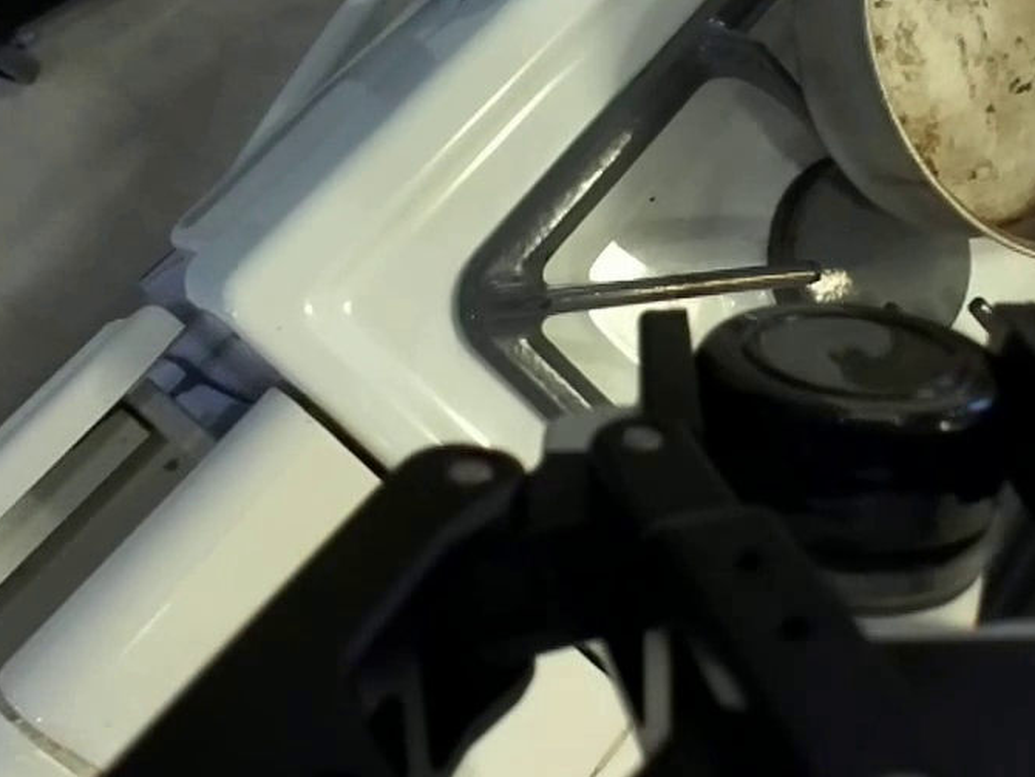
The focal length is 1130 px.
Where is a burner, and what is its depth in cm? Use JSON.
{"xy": [898, 266], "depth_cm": 41.4}
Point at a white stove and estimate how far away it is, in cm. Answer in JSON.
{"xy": [471, 65], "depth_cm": 35.7}
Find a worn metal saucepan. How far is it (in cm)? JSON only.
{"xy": [1021, 22], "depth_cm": 42.1}
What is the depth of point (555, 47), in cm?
37.0
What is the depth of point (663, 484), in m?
0.116
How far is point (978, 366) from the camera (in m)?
0.159
